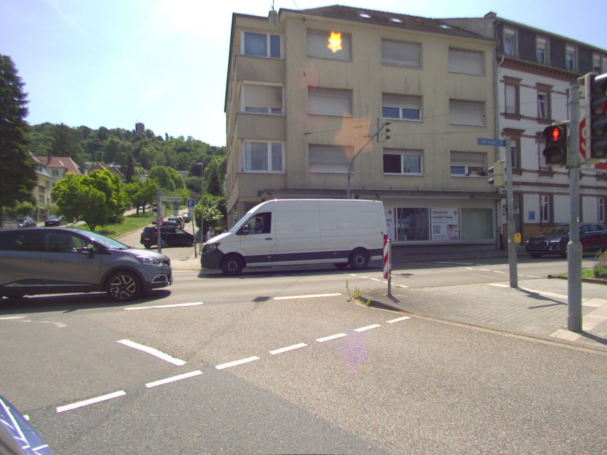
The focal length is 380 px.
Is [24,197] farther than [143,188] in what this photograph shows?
No

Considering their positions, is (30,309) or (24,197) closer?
(30,309)

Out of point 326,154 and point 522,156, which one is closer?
point 326,154

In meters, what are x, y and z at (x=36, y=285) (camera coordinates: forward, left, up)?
(7.49, 5.20, -1.10)

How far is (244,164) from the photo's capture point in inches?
770

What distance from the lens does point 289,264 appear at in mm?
12763

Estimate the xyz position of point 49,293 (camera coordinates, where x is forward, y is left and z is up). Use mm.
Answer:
(7539, 4984, -1262)

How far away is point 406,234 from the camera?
14.1m

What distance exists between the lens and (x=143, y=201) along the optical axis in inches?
2917

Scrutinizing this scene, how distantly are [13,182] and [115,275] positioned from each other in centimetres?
5329

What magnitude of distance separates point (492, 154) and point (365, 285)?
1710cm

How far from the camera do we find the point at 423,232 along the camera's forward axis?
26.5 m

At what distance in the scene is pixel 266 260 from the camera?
12.5 m

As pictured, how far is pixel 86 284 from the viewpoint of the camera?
7.66 meters

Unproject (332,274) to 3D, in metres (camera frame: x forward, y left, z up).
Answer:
(12.19, -0.96, -1.47)

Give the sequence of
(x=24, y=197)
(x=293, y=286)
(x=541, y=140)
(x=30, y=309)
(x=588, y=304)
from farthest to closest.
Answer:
1. (x=24, y=197)
2. (x=541, y=140)
3. (x=293, y=286)
4. (x=30, y=309)
5. (x=588, y=304)

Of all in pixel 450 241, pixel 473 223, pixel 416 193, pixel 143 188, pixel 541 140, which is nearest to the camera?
pixel 416 193

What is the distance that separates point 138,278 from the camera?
8.38m

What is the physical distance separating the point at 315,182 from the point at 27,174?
48.4m

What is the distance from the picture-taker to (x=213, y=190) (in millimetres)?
73114

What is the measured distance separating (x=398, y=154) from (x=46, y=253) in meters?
17.6

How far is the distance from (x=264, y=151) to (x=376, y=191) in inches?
293

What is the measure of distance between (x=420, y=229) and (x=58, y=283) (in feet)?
75.3
